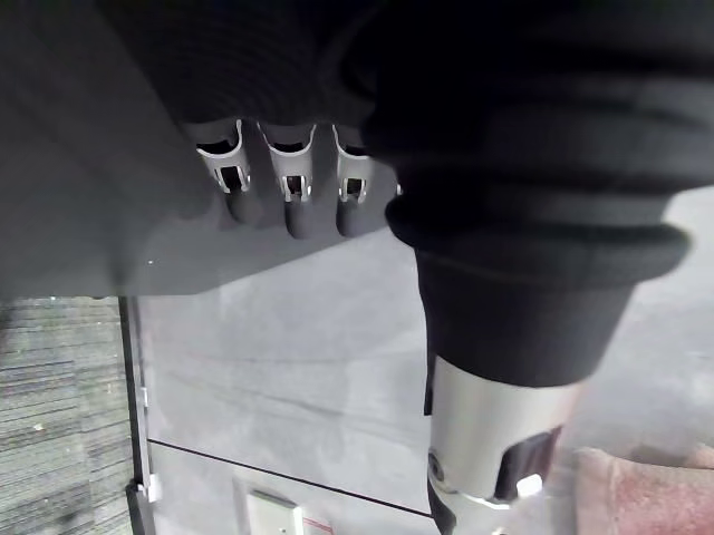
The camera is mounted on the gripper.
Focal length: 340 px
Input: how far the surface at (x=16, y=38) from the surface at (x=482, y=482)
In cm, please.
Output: roughly 15.1 cm
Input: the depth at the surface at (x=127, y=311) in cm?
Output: roughly 63.5 cm
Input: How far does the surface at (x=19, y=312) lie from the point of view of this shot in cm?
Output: roughly 51.3 cm
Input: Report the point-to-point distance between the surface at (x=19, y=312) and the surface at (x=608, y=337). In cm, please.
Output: roughly 73.3 cm
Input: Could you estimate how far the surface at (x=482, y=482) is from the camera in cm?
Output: roughly 8.3 cm
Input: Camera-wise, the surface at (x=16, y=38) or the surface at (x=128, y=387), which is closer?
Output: the surface at (x=16, y=38)
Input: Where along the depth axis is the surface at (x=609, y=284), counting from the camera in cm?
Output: roughly 5.6 cm
